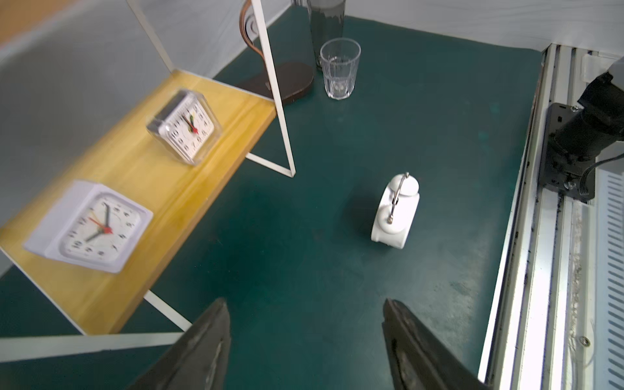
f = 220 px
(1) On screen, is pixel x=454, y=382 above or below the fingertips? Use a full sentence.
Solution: In the picture, pixel x=454, y=382 is below the fingertips.
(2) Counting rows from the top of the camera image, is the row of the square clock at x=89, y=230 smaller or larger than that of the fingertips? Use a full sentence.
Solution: The row number is smaller for the square clock at x=89, y=230.
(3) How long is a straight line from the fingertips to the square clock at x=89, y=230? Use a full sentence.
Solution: Measured from the fingertips, the square clock at x=89, y=230 is 19.7 centimetres away.
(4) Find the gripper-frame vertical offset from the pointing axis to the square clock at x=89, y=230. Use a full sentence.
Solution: In the end effector's frame, the vertical correction needed to align with the square clock at x=89, y=230 is 2.1 centimetres down.
